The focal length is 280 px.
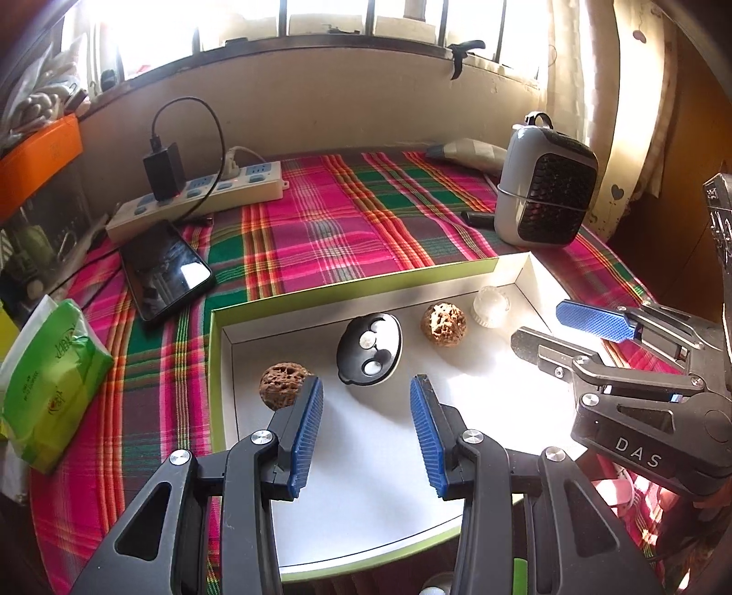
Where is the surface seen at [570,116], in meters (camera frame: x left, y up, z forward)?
(-0.374, 0.354, 0.316)

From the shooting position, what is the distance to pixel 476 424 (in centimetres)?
14.8

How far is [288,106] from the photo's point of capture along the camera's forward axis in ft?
1.161

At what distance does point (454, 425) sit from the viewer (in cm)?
8.3

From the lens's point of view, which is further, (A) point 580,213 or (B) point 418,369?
(A) point 580,213

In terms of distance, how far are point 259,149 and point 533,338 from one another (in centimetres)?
46.9

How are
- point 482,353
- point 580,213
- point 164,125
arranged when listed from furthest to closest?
point 164,125
point 580,213
point 482,353

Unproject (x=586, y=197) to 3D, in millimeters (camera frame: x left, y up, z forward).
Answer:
(-236, 121, 214)

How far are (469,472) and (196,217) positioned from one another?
0.354 meters

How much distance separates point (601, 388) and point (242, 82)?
524mm

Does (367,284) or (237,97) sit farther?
(237,97)

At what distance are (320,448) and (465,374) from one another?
0.329 ft

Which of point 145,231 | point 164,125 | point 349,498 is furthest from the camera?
point 164,125

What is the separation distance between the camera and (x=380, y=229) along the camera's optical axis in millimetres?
271

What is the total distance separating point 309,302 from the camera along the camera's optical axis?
17.0cm

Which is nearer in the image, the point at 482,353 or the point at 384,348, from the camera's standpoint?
the point at 384,348

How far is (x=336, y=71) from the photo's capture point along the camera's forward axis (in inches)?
12.94

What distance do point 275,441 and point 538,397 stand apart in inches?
6.59

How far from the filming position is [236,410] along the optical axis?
5.72 inches

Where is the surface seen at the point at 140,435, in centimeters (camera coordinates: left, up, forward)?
(14.6, -8.0, 12.6)

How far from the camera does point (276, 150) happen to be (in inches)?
15.91

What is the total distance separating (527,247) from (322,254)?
21.7cm

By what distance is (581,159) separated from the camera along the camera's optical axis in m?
0.183
